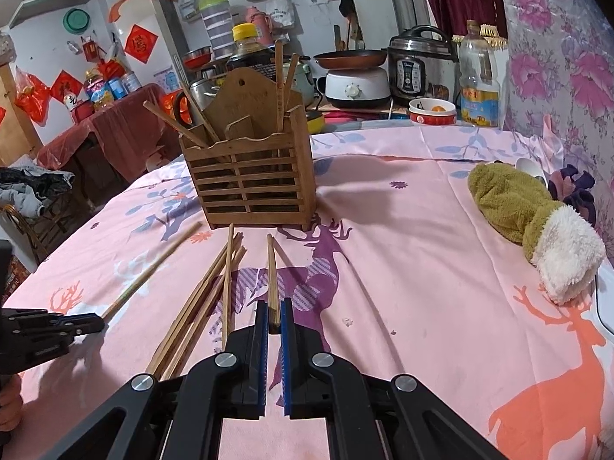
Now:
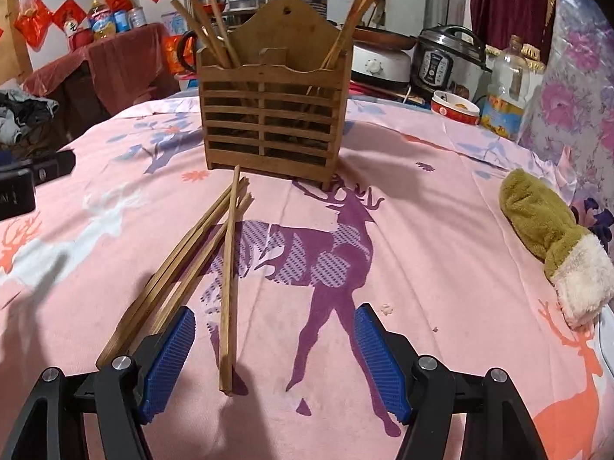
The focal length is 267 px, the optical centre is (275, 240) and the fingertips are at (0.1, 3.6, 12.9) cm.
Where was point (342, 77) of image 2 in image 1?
[292, 136]
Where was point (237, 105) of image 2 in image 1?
[220, 176]
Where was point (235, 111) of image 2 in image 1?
[219, 180]
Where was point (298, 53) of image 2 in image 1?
[260, 117]
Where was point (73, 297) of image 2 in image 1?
[117, 344]
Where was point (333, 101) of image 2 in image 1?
[290, 158]
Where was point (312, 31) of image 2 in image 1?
[266, 96]
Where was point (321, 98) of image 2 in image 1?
[281, 158]
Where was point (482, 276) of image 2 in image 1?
[448, 278]
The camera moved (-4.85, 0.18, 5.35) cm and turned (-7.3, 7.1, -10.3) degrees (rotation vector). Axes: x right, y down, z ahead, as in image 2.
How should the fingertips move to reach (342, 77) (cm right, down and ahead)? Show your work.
In image 1: (292, 136)
Lens distortion: too large to triangulate
Depth by eye ≈ 18.8 cm
Right of the camera ≈ 5.6 cm
Down from the camera ≈ -13.6 cm
Offset = (right, down, depth) − fingertips = (5.6, -13.6, 18.8) − (0.1, 3.6, 12.9) = (5.5, -17.2, 5.9) cm
Between the fingers? no
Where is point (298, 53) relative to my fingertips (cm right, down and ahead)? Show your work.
In image 1: (260, 117)
Lens distortion: too large to triangulate
Depth by eye ≈ 23.0 cm
Right of the camera ≈ 2.5 cm
Down from the camera ≈ -19.6 cm
Offset = (right, down, depth) − fingertips = (2.5, -19.6, 23.0) − (0.1, 3.6, 12.9) = (2.4, -23.2, 10.1) cm
Between the fingers? no
